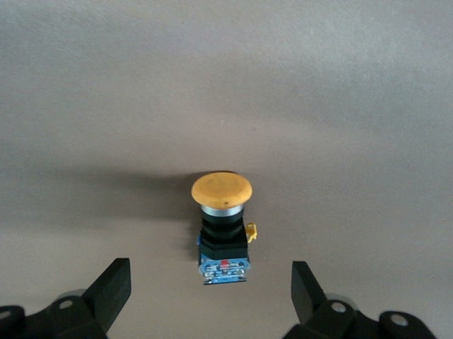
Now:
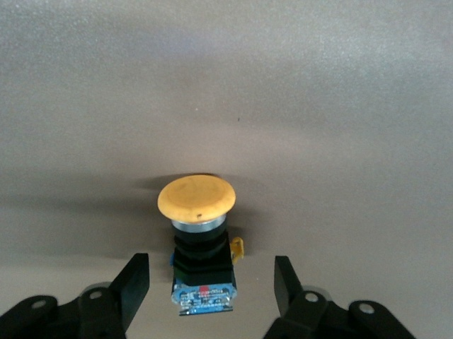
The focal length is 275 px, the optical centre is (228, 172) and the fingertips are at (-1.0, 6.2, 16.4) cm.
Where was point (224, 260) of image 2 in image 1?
[241, 239]
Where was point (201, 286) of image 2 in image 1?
[222, 260]
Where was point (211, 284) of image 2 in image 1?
[230, 258]
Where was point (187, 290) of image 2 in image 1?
[211, 263]
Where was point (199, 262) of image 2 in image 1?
[222, 241]
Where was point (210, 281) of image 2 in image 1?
[230, 256]
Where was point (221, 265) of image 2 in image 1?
[239, 244]
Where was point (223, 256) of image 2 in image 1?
[241, 236]
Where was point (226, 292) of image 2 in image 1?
[242, 266]
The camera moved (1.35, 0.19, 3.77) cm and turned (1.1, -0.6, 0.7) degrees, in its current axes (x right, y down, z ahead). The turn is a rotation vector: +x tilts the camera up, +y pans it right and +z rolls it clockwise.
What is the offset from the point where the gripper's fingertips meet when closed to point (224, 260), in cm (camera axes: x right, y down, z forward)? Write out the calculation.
In image 1: (241, 239)
Lens distortion: small
Without the rotation = (241, 239) rotated by (-1.1, 0.6, -0.7) degrees = (245, 244)
Parallax in x = 245 - 224 = 21 px
Pixels from centre = 245 - 228 = 17 px
Depth = (focal length × move right - pixels from centre × move ahead) / parallax = (275 × 1.35 - 17 × 3.77) / 21 = (371.25 - 64.09) / 21 = 307.16 / 21 = 14.6 cm
Right of the camera = (x - centre x) × depth / focal length = (224 - 228) × 14.6 / 275 = -0.2 cm
Down from the camera = (y - centre y) × depth / focal length = (260 - 172) × 14.6 / 275 = 4.7 cm
Offset = (right, down, depth) - fingertips = (-0.2, 4.7, 14.6) - (-1.0, 6.2, 16.4) = (0.8, -1.5, -1.8) cm
Between the fingers? maybe
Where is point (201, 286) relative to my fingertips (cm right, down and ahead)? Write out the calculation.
In image 1: (222, 260)
Lens distortion: small
Without the rotation = (222, 260) rotated by (-1.1, 0.6, -0.7) degrees = (226, 266)
Parallax in x = 226 - 201 = 25 px
Pixels from centre = 226 - 228 = -2 px
Depth = (focal length × move right - pixels from centre × move ahead) / parallax = (275 × 1.35 - (-2) × 3.77) / 25 = (371.25 - (-7.54)) / 25 = 378.79 / 25 = 15.2 cm
Right of the camera = (x - centre x) × depth / focal length = (201 - 228) × 15.2 / 275 = -1.5 cm
Down from the camera = (y - centre y) × depth / focal length = (286 - 172) × 15.2 / 275 = 6.3 cm
Offset = (right, down, depth) - fingertips = (-1.5, 6.3, 15.2) - (-1.0, 6.2, 16.4) = (-0.5, 0.1, -1.2) cm
Between the fingers? yes
